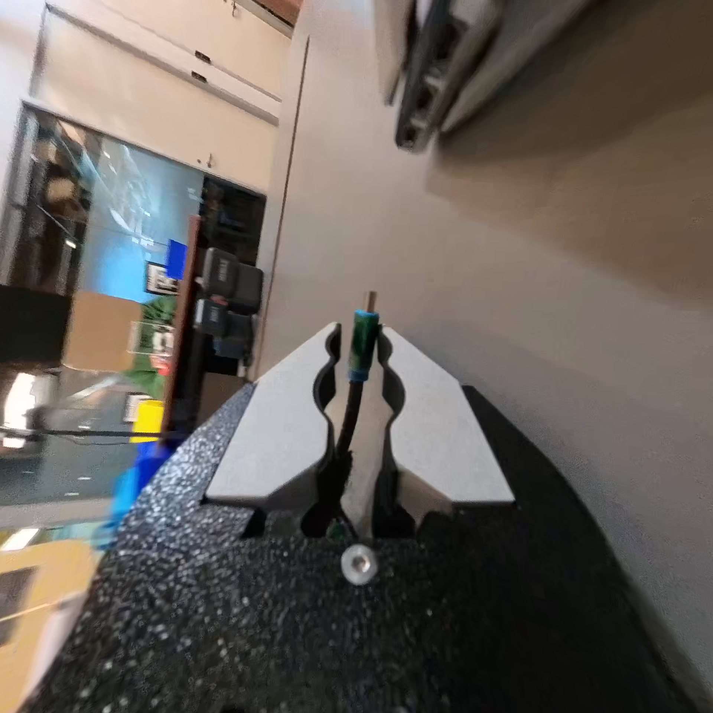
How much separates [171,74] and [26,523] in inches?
190.84

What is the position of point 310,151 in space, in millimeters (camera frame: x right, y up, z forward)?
(-57, 252, 367)

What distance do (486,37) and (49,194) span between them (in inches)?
171.79

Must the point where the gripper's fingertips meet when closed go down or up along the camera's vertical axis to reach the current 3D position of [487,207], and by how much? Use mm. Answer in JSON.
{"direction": "up", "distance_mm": 44}

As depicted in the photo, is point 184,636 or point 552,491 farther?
point 552,491

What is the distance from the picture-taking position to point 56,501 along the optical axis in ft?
9.773

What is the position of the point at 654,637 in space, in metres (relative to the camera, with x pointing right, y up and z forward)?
(0.064, -0.060, 0.064)

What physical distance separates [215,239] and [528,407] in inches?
165.07

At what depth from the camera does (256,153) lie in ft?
12.343

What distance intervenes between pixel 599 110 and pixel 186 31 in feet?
17.128

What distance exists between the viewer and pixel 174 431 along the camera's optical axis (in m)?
1.542

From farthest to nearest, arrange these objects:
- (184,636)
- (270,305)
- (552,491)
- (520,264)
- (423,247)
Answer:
(270,305) > (423,247) > (520,264) > (552,491) > (184,636)

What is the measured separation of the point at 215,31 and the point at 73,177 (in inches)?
93.96

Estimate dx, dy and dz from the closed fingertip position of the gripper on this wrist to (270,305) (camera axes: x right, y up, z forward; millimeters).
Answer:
(-125, 59, 283)

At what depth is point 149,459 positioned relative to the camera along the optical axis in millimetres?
1520

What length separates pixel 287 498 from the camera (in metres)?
0.066

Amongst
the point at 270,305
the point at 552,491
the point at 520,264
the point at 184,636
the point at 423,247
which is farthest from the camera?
the point at 270,305

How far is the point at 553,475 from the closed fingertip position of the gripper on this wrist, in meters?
0.104

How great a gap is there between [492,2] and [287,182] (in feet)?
1.448

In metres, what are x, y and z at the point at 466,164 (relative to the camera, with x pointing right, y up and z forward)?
(0.049, 0.084, 0.131)

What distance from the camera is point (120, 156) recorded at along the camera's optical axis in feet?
10.309

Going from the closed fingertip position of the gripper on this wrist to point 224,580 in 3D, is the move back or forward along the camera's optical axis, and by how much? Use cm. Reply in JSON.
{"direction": "back", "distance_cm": 10.5}

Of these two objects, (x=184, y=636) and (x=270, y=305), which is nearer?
(x=184, y=636)

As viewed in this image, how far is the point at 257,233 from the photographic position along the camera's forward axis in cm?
389.0

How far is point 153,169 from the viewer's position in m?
3.284

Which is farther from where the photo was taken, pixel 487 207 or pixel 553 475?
pixel 487 207

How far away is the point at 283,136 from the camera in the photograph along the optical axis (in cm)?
54.1
